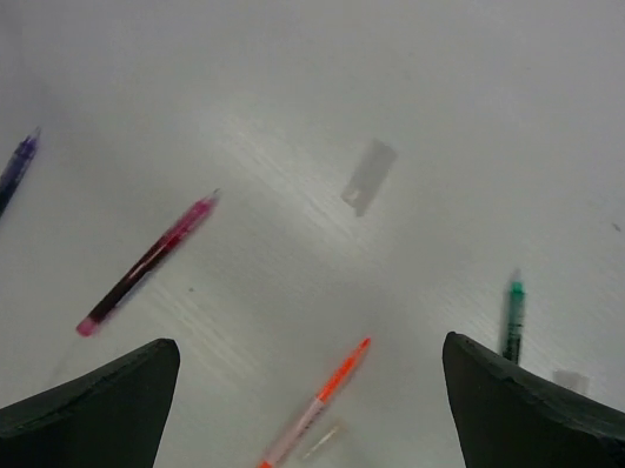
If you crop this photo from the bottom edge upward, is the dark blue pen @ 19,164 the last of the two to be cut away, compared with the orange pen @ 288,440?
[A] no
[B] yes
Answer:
[B] yes
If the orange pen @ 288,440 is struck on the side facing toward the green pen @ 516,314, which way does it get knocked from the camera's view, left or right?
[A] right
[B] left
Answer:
[B] left
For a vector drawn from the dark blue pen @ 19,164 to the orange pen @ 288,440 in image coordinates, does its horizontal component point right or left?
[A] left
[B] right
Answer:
[B] right
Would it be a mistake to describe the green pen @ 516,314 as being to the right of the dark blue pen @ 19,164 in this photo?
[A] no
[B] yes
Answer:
[A] no
